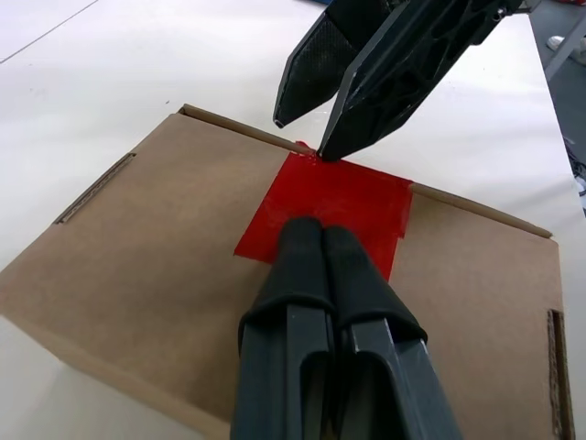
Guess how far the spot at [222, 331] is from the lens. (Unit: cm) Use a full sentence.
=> From where the picture was taken, the spot at [222, 331] is about 9.1 cm away.
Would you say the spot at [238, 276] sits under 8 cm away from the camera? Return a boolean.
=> False
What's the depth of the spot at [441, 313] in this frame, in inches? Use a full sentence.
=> Relative to the camera, the spot at [441, 313] sits at a depth of 4.0 in.
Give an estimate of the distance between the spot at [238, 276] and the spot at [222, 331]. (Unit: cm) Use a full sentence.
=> The distance of the spot at [238, 276] from the spot at [222, 331] is about 1.7 cm.
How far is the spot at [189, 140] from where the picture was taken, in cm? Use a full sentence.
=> The range from the camera to the spot at [189, 140] is 13.6 cm.
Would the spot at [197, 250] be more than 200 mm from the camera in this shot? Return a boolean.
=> False
